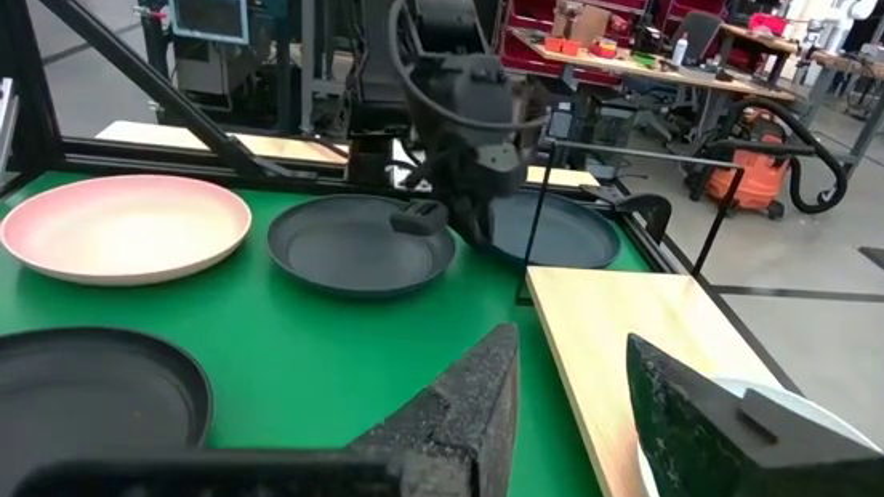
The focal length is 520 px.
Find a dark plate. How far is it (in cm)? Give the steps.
Position in the image: (361, 250)
Endpoints: (268, 246), (455, 246)
Apparent size = 455 - 268 = 187 px
True size ~ 18.9 cm
Depth = focal length * true size / apparent size = 520 * 18.9 / 187 = 52.6 cm
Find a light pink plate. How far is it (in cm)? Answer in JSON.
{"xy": [124, 228], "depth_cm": 50.3}
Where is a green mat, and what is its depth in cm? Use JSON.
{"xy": [321, 339], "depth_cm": 44.1}
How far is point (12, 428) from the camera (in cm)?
31.3
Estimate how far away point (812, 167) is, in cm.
352.6
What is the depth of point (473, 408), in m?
0.069
